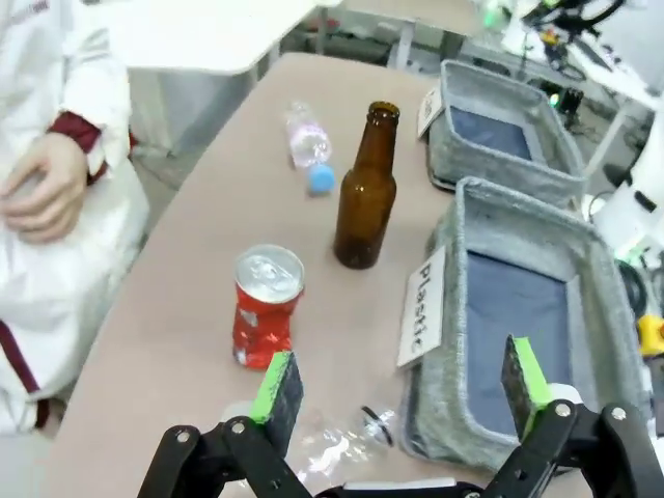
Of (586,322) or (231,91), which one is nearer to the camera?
(586,322)

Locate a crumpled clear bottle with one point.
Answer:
(332,441)

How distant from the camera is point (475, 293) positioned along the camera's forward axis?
1.326ft

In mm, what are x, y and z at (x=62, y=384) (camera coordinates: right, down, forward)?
(-335, 162, 364)

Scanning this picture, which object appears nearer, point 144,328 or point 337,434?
point 337,434

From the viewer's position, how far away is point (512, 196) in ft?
1.301

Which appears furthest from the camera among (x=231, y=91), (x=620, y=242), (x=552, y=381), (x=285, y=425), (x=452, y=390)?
(x=231, y=91)

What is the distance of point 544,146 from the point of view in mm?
589

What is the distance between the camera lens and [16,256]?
0.960ft

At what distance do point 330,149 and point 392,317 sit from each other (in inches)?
9.80

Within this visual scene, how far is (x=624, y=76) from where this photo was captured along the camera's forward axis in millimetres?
1398

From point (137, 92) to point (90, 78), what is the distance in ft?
4.792

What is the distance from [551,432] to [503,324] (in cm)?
33.9

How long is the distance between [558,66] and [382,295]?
155.4cm

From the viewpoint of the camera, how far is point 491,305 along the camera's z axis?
396 millimetres

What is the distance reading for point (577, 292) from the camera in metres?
0.411

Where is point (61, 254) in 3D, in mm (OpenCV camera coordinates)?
(-302, 0, 345)

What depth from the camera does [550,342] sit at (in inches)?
14.78
